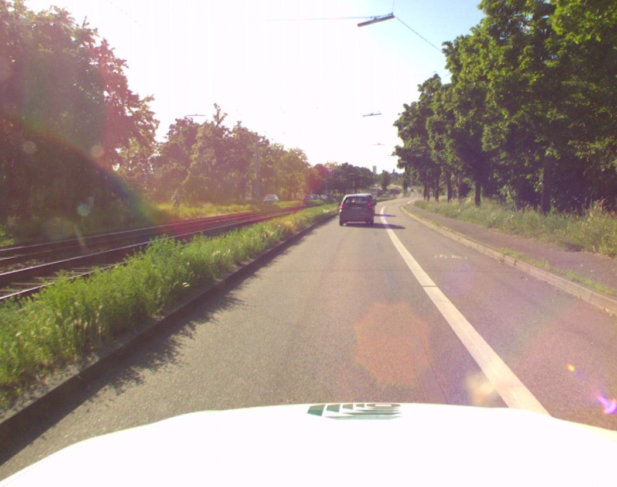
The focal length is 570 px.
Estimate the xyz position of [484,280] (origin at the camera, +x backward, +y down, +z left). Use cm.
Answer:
(-972, 62, -309)

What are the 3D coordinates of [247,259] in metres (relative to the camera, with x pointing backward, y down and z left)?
(-12.30, 0.29, 1.23)

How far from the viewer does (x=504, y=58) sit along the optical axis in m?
17.6

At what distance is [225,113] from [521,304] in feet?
197

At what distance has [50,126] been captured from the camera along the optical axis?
105 feet

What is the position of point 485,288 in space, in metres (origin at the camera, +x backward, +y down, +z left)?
(-8.86, 0.69, -2.82)

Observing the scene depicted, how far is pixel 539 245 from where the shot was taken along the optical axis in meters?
14.4

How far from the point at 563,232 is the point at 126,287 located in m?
12.4

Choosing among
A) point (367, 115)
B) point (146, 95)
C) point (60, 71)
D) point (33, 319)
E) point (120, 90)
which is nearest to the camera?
point (33, 319)

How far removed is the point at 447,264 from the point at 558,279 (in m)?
2.84

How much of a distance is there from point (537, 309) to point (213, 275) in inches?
198

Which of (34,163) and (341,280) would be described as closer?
(341,280)

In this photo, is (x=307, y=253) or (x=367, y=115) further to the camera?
(x=367, y=115)

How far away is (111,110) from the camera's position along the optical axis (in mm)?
30854

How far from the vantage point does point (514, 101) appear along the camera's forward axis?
17.4 meters

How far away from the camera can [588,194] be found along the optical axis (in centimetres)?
2423

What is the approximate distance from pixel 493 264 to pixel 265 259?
508 cm

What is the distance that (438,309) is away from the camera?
24.1 ft

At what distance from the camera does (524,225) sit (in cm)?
1855

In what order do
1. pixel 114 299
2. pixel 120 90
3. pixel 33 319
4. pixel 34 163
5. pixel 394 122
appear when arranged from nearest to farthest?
pixel 33 319 < pixel 114 299 < pixel 34 163 < pixel 120 90 < pixel 394 122

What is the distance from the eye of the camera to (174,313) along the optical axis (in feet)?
23.1

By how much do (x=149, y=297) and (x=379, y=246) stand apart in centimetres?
1026

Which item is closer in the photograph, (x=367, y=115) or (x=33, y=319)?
(x=33, y=319)
